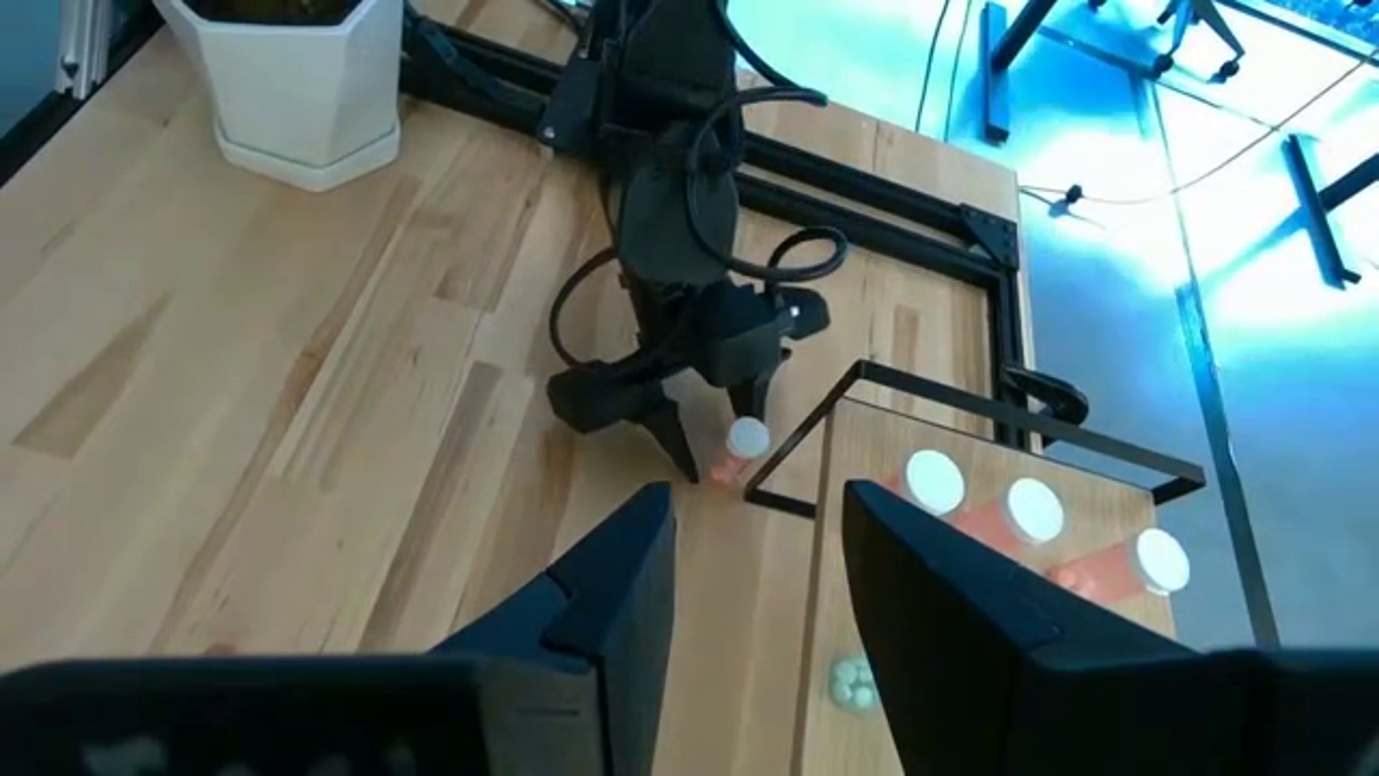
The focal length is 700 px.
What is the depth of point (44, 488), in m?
0.376
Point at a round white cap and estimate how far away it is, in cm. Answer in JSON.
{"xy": [1160, 559], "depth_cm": 29.9}
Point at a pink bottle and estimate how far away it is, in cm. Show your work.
Pixel: (1013, 524)
Edge pixels: (998, 498), (1025, 547)
Size in pixels = √((1025 − 998)² + (547 − 498)²) = 56 px
Physical size ≈ 2.3 cm
Distance = focal length × physical size ÷ size in pixels = 700 × 2.3 ÷ 56 = 28.7 cm
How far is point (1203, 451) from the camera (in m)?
1.892
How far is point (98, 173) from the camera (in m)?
0.467
